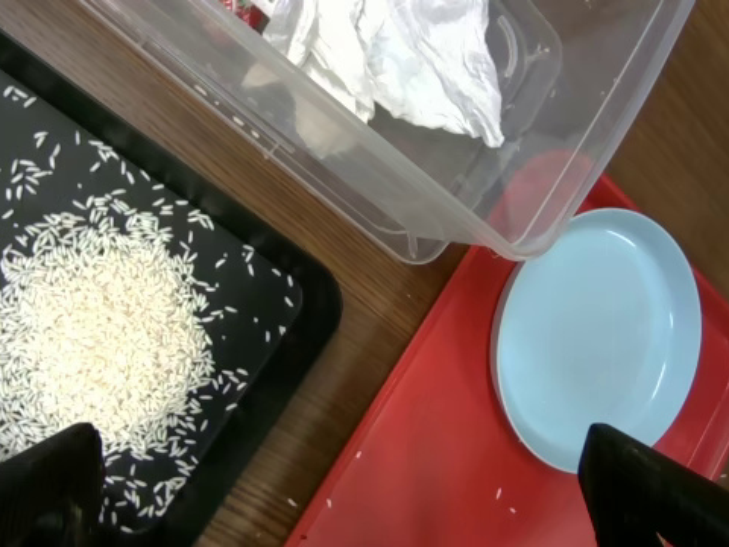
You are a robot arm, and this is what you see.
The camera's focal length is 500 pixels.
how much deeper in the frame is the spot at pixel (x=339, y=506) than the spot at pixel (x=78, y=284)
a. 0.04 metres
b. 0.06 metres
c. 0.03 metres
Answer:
b.
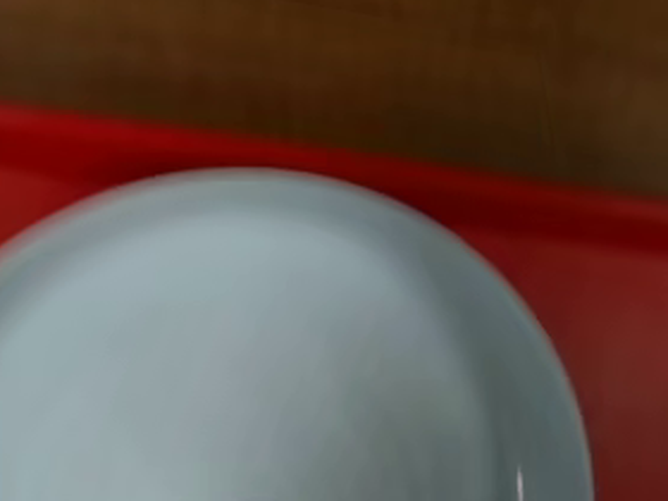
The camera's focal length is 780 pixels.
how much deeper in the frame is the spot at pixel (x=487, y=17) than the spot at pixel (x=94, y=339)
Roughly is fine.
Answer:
0.03 metres
